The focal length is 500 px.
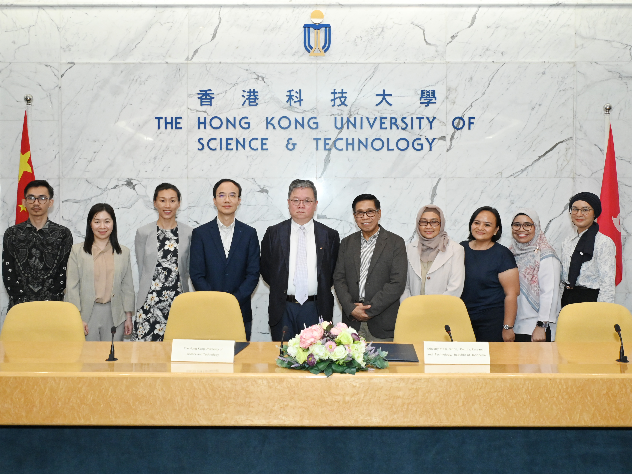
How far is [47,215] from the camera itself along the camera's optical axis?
4472 millimetres

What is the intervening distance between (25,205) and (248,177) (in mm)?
2136

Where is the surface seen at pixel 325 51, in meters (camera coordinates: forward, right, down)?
(4.91, 0.09, -1.84)

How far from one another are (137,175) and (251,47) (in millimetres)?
1708

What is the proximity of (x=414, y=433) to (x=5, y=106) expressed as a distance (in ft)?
16.6

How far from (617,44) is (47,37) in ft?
18.6

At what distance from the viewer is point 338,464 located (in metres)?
2.05

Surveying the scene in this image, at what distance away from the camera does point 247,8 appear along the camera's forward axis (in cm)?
495

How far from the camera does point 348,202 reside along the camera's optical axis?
5.00 metres

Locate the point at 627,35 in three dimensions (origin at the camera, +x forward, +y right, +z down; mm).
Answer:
(4848, 3078, -1987)

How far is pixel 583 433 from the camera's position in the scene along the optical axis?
6.62 feet

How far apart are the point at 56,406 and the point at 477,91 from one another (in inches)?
177

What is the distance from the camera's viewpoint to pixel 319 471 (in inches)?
80.8

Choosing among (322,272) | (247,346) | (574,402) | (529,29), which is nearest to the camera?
(574,402)

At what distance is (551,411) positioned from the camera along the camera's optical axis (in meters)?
1.91

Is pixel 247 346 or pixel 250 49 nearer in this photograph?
pixel 247 346

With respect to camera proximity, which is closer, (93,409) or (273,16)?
(93,409)

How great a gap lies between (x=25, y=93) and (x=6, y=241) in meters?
1.73

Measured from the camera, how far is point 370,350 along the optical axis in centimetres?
213

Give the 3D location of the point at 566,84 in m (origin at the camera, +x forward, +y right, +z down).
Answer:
(4.89, 2.48, -1.51)

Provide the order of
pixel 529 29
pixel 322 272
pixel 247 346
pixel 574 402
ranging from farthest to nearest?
pixel 529 29
pixel 322 272
pixel 247 346
pixel 574 402

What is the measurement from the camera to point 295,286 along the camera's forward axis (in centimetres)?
378

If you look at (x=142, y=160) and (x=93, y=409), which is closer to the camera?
(x=93, y=409)
